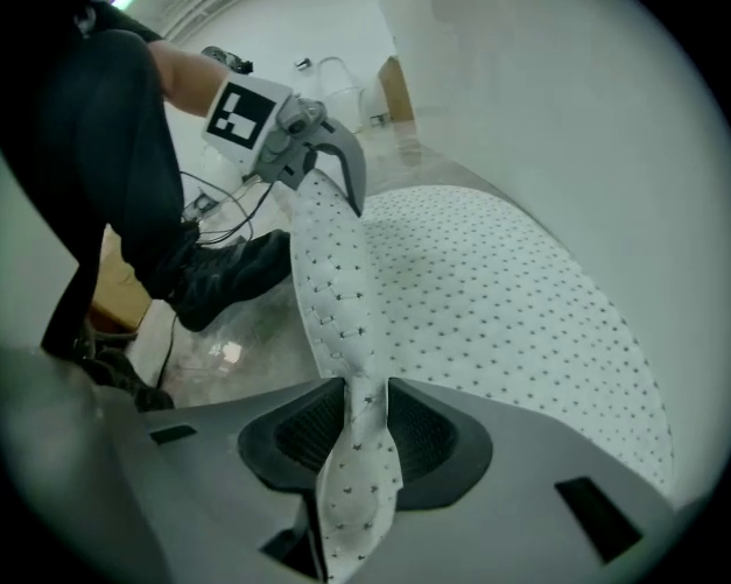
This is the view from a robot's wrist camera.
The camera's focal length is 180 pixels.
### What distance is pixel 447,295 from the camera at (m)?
0.17m

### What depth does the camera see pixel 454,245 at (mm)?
200mm

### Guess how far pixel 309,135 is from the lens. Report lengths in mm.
141mm

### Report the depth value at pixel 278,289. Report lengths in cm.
26cm

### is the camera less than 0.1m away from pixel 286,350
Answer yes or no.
No

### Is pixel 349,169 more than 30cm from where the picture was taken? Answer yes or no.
No

